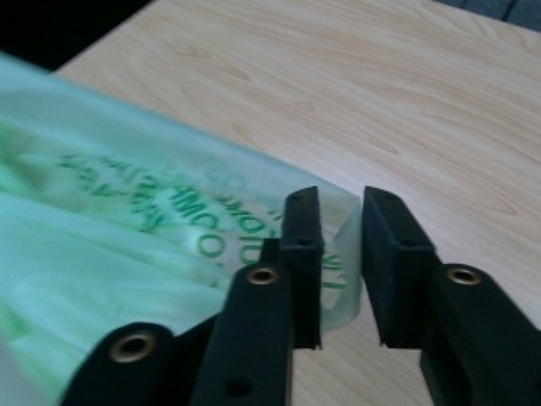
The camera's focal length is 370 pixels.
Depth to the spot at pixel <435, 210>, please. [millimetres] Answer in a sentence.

The spot at pixel <435, 210> appears at a camera distance of 263 millimetres.

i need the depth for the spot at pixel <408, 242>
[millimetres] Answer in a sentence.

Looking through the camera, the spot at pixel <408, 242> is about 76 millimetres away.

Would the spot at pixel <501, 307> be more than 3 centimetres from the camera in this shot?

yes

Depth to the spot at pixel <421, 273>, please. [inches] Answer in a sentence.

The depth of the spot at pixel <421, 273> is 2.9 inches.

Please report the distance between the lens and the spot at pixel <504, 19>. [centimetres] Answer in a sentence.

The camera is separated from the spot at pixel <504, 19> by 116.8 centimetres.

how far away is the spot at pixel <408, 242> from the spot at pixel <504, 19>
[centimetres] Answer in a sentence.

As the crow flies, the spot at pixel <504, 19> to the spot at pixel <408, 242> is 147.4 centimetres.

